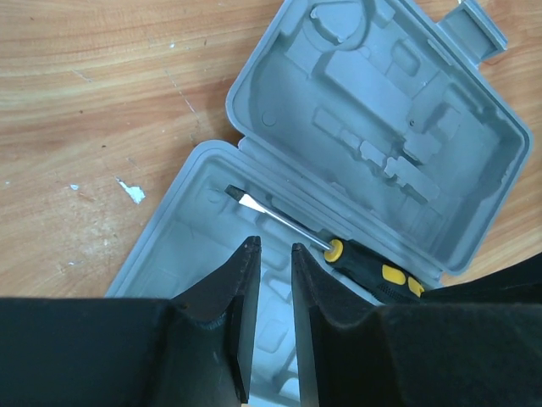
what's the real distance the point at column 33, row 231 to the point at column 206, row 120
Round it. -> 0.10 metres.
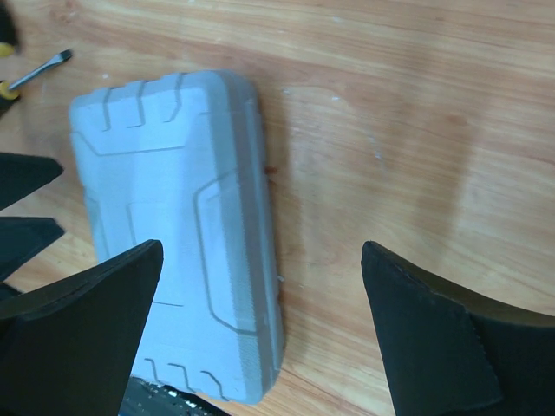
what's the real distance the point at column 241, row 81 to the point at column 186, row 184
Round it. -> 0.06 metres.
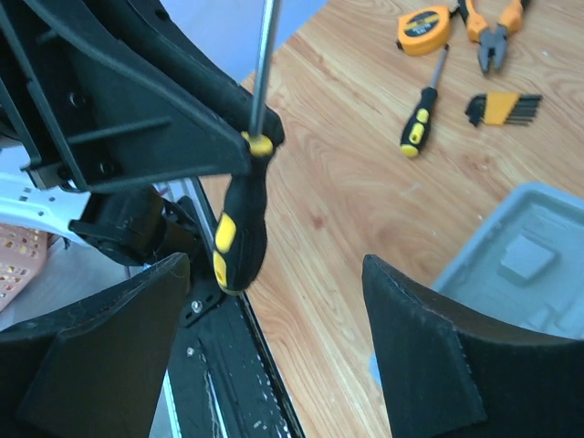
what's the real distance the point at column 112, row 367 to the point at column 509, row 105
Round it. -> 0.38 metres.
